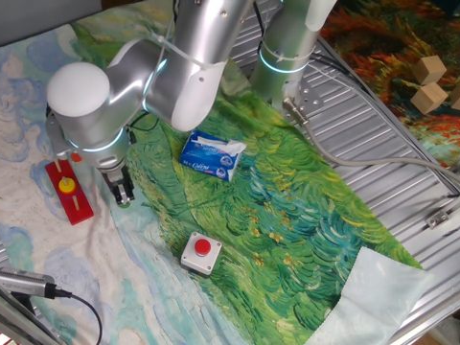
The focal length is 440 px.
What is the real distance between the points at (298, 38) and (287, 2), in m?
0.093
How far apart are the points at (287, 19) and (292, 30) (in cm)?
2.7
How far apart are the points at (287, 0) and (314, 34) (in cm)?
11.7
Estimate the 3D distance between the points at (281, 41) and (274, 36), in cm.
2.0
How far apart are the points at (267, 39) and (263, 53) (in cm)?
4.8
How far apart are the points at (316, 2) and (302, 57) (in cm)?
18.1
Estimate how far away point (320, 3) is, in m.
0.883
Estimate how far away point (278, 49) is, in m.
1.034
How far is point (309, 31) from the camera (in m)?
0.970
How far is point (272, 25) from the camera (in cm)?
101.8
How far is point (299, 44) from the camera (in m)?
1.005
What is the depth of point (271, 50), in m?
1.052
